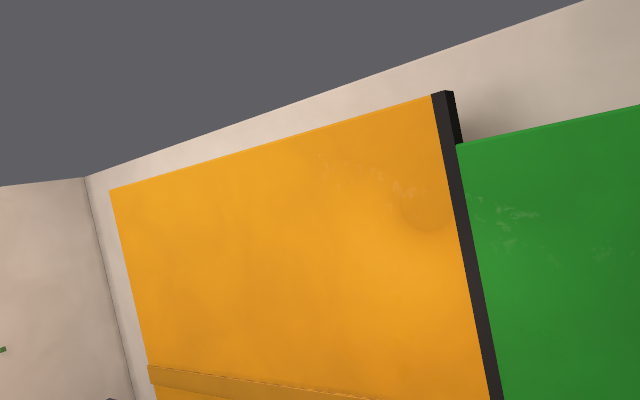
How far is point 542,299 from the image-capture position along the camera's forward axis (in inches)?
45.10

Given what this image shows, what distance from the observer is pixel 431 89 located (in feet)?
4.69

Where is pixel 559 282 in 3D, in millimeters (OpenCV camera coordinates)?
(600, 207, 1116)

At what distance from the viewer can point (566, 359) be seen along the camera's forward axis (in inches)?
44.69

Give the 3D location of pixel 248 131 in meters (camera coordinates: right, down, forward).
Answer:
(-0.308, -0.295, 1.920)

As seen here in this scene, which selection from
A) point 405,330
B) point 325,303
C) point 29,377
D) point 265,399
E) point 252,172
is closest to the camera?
point 405,330

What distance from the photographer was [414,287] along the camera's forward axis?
1.35 m

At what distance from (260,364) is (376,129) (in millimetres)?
1082

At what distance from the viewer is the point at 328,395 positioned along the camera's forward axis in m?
1.61

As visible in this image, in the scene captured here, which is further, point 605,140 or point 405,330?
point 405,330

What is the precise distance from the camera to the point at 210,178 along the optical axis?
71.26 inches

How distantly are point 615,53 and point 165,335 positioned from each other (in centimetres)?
211.1

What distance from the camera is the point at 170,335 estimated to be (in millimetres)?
2157

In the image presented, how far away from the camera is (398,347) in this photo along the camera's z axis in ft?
4.66

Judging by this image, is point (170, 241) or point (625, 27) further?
point (170, 241)

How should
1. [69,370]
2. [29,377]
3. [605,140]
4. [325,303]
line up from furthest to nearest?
[69,370]
[29,377]
[325,303]
[605,140]

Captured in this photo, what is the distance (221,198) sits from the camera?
5.876ft

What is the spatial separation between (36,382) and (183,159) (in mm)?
1499

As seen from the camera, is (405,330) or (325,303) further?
(325,303)

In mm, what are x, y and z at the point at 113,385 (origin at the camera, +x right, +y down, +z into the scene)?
(-1278, 1148, 2756)

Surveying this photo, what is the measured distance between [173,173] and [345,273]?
92.7 cm

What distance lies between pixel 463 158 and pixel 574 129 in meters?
0.27

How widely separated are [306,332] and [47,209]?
1.86 m
